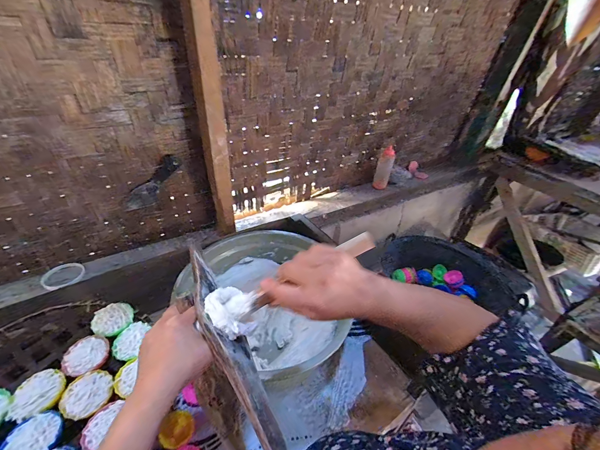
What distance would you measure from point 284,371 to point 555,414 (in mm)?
385

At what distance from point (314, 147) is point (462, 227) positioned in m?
1.179

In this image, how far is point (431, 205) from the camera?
1.364m

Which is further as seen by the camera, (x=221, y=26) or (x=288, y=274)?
(x=221, y=26)

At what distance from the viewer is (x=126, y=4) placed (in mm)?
510

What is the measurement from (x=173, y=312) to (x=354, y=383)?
0.490m

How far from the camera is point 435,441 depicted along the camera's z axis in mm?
257

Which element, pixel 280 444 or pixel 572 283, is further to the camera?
pixel 572 283

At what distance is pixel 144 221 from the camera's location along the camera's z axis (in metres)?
0.799

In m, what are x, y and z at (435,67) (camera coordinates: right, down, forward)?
(0.512, -0.594, 1.032)

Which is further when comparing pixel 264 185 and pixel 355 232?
pixel 355 232

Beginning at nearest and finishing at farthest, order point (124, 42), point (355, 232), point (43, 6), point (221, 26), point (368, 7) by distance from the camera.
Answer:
1. point (43, 6)
2. point (124, 42)
3. point (221, 26)
4. point (368, 7)
5. point (355, 232)

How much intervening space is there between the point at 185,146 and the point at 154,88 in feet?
0.492

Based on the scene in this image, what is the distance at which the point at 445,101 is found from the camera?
119.6 cm

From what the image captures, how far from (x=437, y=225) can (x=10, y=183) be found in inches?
64.06

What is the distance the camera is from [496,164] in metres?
1.357

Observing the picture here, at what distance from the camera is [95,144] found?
2.011 feet

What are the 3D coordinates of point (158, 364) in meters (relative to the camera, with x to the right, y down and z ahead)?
(-0.150, 0.148, 0.292)

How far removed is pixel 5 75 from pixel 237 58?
1.435 ft

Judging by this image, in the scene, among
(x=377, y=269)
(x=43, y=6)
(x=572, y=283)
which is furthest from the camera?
(x=572, y=283)

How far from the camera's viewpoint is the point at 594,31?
123.5 cm

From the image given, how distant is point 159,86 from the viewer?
61.3cm

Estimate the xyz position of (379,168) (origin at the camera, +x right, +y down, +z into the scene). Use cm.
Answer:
(34.7, -24.7, 119.1)
